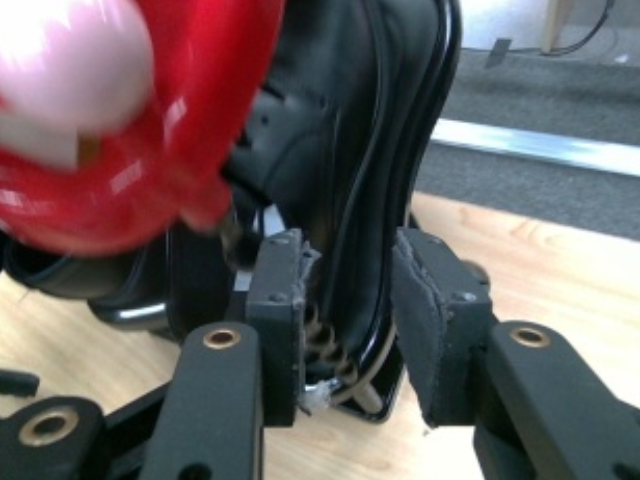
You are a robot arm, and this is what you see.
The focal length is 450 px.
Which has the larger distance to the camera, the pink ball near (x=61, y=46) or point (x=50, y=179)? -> Point (x=50, y=179) is deeper.
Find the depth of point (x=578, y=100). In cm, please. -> 132.5 cm, roughly.
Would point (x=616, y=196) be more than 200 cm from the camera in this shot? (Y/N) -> N.
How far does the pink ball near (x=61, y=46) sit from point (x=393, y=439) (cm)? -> Roughly 34.7 cm.
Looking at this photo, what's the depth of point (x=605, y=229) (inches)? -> Point (x=605, y=229) sits about 43.4 in away.
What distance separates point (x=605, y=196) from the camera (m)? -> I'd say 1.145 m.
